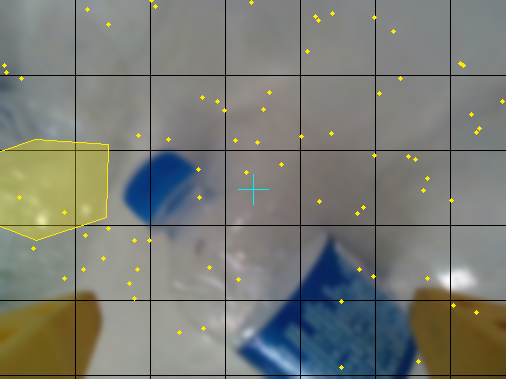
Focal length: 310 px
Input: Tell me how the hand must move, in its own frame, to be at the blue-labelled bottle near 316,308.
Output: 0.8 in right, then 0.1 in down, then 0.1 in forward
